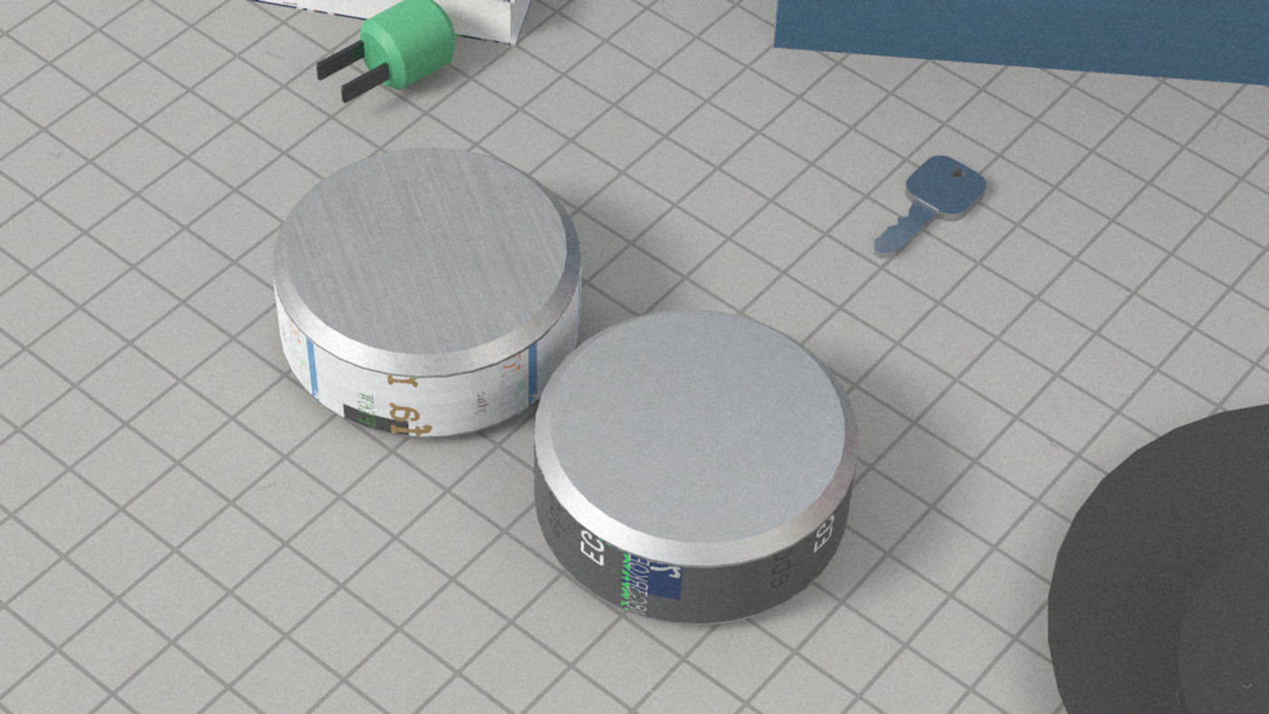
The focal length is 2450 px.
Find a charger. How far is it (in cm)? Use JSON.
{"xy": [395, 48], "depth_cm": 74.7}
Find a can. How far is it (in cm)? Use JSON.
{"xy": [693, 466], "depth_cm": 63.0}
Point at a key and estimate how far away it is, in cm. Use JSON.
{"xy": [933, 201], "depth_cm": 73.7}
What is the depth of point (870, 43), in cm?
77.8
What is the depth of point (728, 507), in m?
0.622
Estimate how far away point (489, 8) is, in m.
0.771
